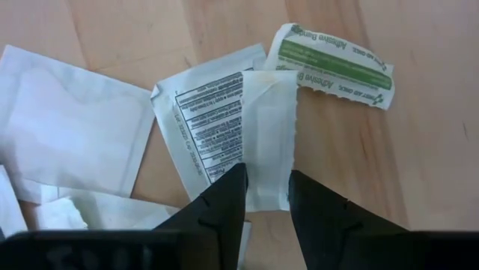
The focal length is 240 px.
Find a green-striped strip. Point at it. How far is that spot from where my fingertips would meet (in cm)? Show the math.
Where the fingertips would meet: at (264, 179), depth ≈ 11.0 cm
Green-striped strip: at (293, 51), depth ≈ 9.3 cm
Forward = object depth - fingertip depth = 9.3 - 11.0 = -1.7 cm
Right of the fingertips ≈ 1.0 cm
Down from the fingertips ≈ -5.2 cm
Distance = sqrt(forward^2 + right^2 + down^2) = sqrt((-1.7)^2 + 1.0^2 + (-5.2)^2) = 5.6 cm
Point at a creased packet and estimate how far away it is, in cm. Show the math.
Location: (341, 70)
Edge pixels: (272, 46), (393, 86)
Size in the image = sqrt((393 - 272)^2 + (86 - 46)^2) = 127 px
Physical size ≈ 5.3 cm
Depth = focal length * physical size / size in the image = 240 * 5.3 / 127 = 10.0 cm
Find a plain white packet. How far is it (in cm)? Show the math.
Location: (268, 113)
Edge pixels: (266, 210), (270, 71)
Size in the image = sqrt((270 - 266)^2 + (210 - 71)^2) = 139 px
Physical size ≈ 5.5 cm
Depth = focal length * physical size / size in the image = 240 * 5.5 / 139 = 9.5 cm
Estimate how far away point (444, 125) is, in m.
0.102
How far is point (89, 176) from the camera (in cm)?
9.4
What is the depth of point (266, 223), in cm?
10.1
